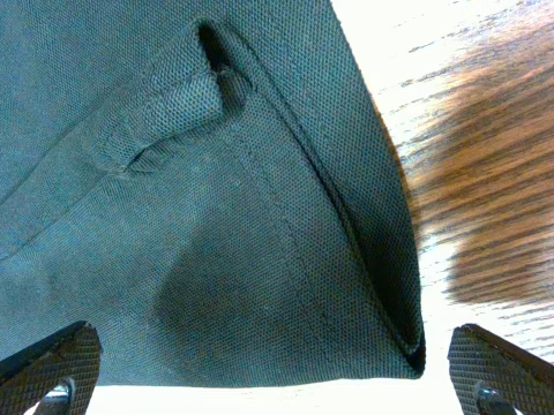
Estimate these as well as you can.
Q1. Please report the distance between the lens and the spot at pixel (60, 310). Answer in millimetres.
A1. Roughly 161 millimetres.

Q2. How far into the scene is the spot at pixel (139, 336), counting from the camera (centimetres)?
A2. It's roughly 14.0 centimetres from the lens.

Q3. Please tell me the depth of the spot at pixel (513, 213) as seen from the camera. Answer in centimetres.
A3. Its depth is about 9.5 centimetres.

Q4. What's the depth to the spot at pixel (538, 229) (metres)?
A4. About 0.094 metres.

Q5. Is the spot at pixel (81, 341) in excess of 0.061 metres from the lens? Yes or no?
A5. yes

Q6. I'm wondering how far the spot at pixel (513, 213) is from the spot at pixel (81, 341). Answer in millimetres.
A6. That's roughly 110 millimetres.

